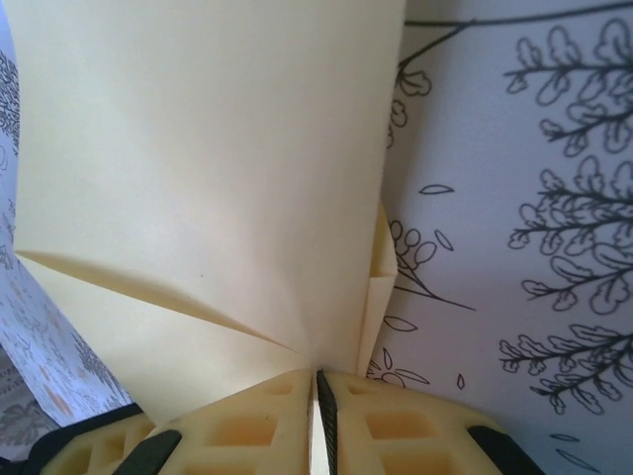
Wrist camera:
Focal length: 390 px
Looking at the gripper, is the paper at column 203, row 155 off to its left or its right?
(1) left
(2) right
1
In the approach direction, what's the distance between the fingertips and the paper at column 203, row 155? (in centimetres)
1.1 cm
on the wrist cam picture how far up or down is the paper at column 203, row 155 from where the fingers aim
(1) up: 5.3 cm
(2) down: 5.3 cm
1
